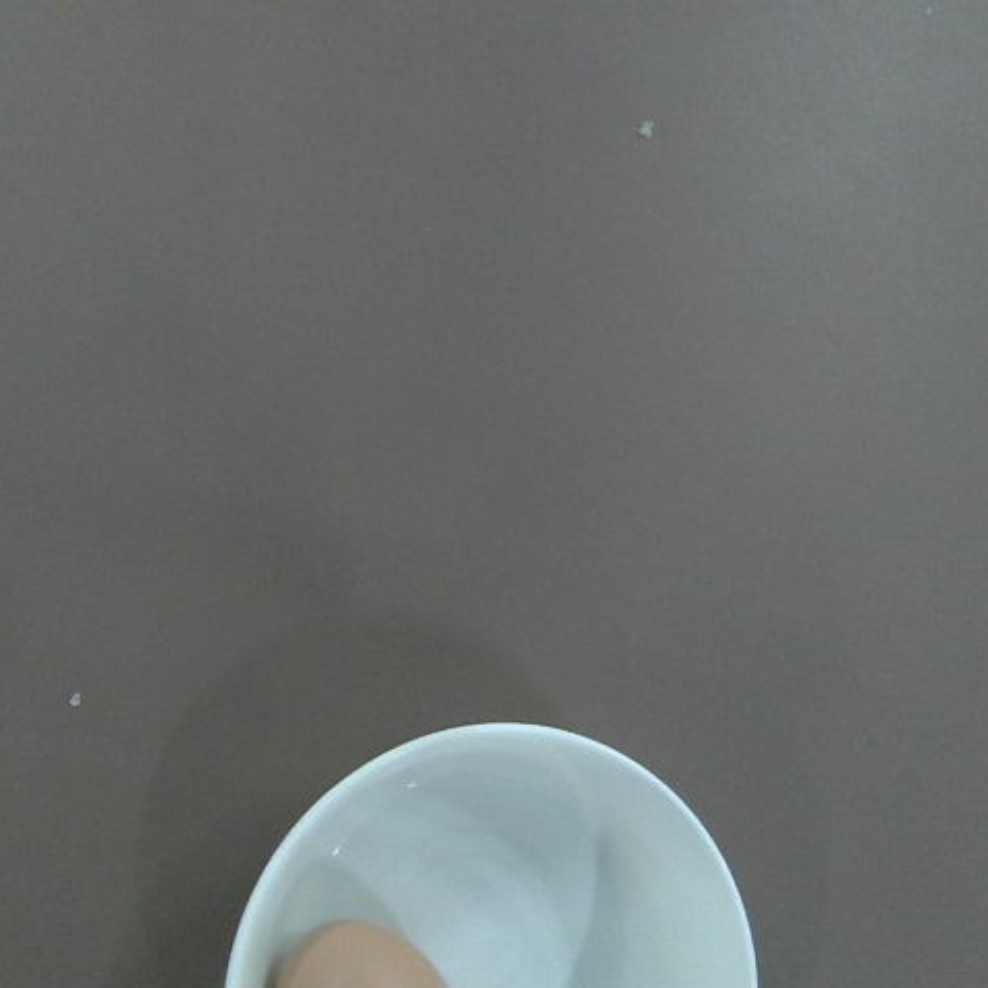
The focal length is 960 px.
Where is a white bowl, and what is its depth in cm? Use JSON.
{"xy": [525, 853], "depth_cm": 25.8}
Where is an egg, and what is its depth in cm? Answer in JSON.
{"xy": [353, 951], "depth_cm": 23.2}
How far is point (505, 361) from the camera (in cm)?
28.2
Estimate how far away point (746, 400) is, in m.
0.292
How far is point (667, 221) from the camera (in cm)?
29.7
